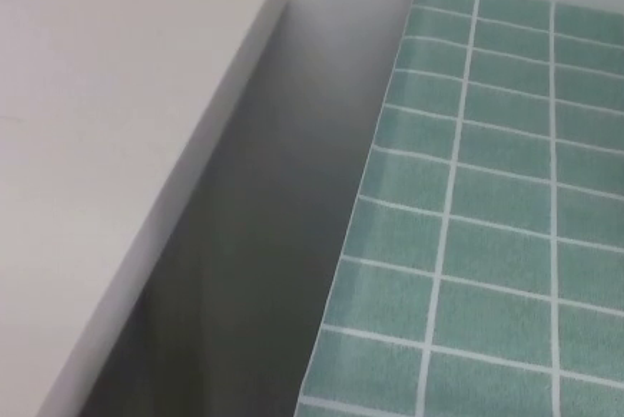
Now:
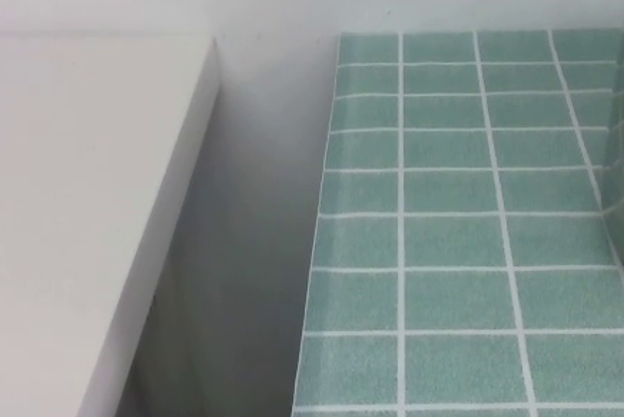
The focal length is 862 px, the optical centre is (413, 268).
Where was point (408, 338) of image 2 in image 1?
[444, 283]
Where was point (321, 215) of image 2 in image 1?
[374, 146]
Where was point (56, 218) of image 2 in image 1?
[112, 94]
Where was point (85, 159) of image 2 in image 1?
[148, 43]
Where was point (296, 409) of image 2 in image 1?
[325, 326]
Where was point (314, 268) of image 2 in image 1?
[360, 196]
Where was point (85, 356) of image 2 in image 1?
[122, 232]
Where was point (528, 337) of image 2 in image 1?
[561, 306]
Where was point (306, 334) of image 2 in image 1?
[344, 257]
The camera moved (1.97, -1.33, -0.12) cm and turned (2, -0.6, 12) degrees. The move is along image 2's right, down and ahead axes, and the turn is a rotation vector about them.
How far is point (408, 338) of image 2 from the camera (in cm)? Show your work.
In image 1: (444, 283)
Lens distortion: small
Without the rotation = (444, 283) rotated by (-2, 0.6, -12) degrees = (459, 305)
Shift in x = 459 - 408 = 51 px
Pixels from centre = 459 - 413 = 46 px
Depth = (focal length · move right - pixels from centre · move ahead) / shift = (862 · 1.97 - 46 · (-0.12)) / 51 = (1698.14 - (-5.52)) / 51 = 1703.66 / 51 = 33.4 cm
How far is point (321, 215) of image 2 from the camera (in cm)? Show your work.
In image 1: (374, 146)
Lens distortion: small
Without the rotation = (374, 146) rotated by (-2, 0.6, -12) degrees = (362, 186)
Shift in x = 362 - 321 = 41 px
Pixels from centre = 362 - 413 = -51 px
Depth = (focal length · move right - pixels from centre · move ahead) / shift = (862 · 1.97 - (-51) · (-0.12)) / 41 = (1698.14 - 6.12) / 41 = 1692.02 / 41 = 41.3 cm
